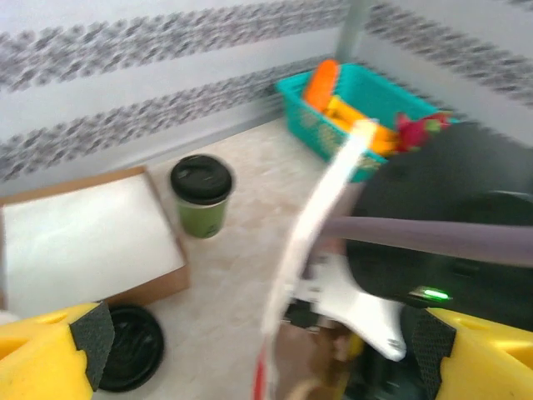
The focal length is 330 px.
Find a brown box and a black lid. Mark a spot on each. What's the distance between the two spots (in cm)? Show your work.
Brown box: at (160, 287), depth ≈ 41.4 cm
Black lid: at (201, 179), depth ≈ 43.0 cm
Offset in the image plane ≈ 14.6 cm
Depth offset = 43.0 − 41.4 = 1.6 cm
Straight-line distance = √(offset in the image plane² + depth offset²) = √(14.6² + 1.6²) = 14.7 cm
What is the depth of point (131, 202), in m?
0.49
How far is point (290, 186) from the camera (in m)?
0.62
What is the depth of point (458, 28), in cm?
63.2
